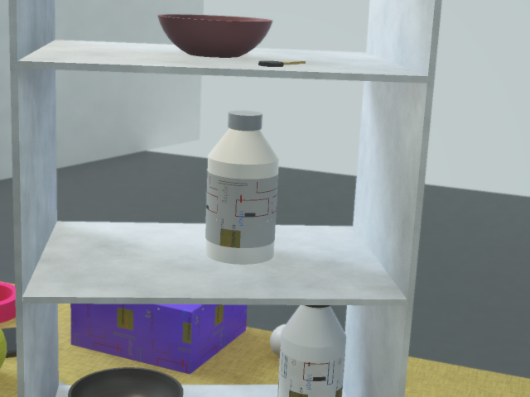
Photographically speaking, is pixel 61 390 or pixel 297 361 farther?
pixel 61 390

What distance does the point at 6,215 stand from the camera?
4094 millimetres

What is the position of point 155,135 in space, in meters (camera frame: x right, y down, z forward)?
(-0.733, -0.423, 5.825)

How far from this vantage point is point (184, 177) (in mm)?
5051

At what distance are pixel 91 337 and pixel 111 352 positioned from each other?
3.0 cm

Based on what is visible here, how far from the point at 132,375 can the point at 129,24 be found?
477.2 cm

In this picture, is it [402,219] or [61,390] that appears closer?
[402,219]

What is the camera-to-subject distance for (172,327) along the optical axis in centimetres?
95.9

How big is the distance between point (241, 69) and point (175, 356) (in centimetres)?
43.0

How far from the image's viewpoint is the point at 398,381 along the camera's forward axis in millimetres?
717

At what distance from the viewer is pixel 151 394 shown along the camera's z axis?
2.867 feet

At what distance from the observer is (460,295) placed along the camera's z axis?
10.884 feet

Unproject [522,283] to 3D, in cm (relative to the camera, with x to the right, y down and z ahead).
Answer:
(103.4, 34.0, 349.5)

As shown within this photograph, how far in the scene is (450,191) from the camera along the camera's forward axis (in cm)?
502.8

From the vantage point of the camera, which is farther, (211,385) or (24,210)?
(211,385)

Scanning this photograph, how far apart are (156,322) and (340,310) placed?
2191 mm

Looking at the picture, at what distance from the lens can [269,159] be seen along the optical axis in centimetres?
75.4
